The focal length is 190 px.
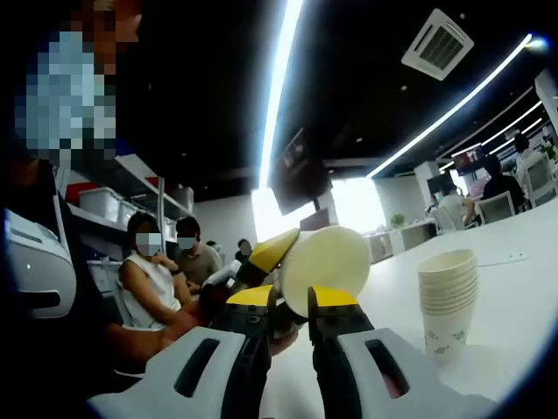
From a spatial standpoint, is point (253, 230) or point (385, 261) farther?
point (253, 230)

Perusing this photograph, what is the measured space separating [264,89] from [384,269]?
7.749 ft

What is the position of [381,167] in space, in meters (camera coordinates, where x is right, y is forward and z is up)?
(3.004, 4.783, 1.213)

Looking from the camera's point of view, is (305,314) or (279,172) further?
(279,172)

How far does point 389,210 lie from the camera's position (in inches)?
215.78

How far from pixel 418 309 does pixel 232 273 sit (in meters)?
0.351

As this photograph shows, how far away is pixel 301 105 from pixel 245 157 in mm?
1611

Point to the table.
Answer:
[515, 288]

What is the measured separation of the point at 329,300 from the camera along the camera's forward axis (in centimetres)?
8.9

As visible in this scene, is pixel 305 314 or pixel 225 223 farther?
pixel 225 223

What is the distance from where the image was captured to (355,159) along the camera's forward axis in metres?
4.524

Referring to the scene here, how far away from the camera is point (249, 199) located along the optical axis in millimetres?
5139

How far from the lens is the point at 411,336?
18.0cm

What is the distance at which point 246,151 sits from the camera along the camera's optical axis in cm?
339.4

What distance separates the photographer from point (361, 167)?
17.151 feet

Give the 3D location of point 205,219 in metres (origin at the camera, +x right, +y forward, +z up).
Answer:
(-2.058, 4.918, -0.290)

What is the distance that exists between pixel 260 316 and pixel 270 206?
4.988m

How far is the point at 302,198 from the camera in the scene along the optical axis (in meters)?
1.077
